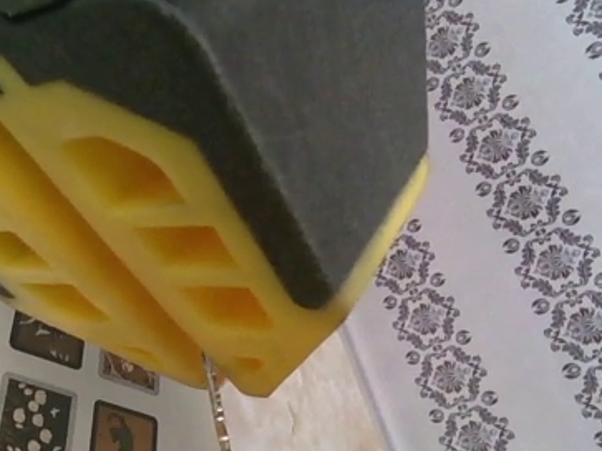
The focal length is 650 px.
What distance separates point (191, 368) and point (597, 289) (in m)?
0.552

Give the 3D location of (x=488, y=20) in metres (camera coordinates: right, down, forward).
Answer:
(0.175, -0.193, 0.648)

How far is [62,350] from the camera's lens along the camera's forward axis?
1.008 ft

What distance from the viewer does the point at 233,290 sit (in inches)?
3.06

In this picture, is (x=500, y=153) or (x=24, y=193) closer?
(x=24, y=193)

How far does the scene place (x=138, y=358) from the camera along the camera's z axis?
9.7 cm

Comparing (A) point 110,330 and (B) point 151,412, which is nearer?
(A) point 110,330

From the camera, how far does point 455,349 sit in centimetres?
64.1

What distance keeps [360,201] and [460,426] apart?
2.008ft

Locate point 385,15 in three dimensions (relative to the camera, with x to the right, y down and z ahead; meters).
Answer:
(0.009, -0.023, 0.075)

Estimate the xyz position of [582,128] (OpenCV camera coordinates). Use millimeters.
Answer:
(241, -83, 595)

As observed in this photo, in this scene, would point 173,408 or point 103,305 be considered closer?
point 103,305

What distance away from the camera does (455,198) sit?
2.142 ft

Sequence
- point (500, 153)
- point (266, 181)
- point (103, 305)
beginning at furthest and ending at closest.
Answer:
1. point (500, 153)
2. point (103, 305)
3. point (266, 181)

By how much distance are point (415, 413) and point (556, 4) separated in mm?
402

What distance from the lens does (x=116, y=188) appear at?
65 millimetres

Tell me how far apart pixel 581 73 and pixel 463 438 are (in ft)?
1.136

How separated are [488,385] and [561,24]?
33.2 cm

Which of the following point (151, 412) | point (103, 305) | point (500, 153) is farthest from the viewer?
point (500, 153)

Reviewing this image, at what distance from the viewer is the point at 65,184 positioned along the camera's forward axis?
0.212 ft

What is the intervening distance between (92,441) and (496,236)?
0.444 metres

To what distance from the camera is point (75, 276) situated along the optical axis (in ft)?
0.263

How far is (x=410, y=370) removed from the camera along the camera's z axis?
2.179 feet
